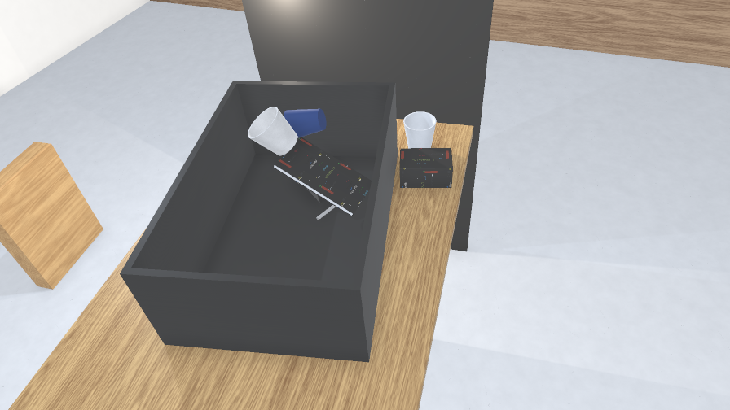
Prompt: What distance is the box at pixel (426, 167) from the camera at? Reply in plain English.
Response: Along the camera's viewing axis, the box at pixel (426, 167) is 1.23 meters out.

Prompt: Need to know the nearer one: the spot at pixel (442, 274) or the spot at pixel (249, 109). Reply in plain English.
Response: Out of the spot at pixel (442, 274) and the spot at pixel (249, 109), closest to the camera is the spot at pixel (442, 274).

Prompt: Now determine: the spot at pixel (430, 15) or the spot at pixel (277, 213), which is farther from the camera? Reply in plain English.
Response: Checking the spot at pixel (430, 15) against the spot at pixel (277, 213), the farther from the camera turns out to be the spot at pixel (430, 15).

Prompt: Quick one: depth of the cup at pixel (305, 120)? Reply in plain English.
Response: The cup at pixel (305, 120) sits 1.17 meters from the camera.

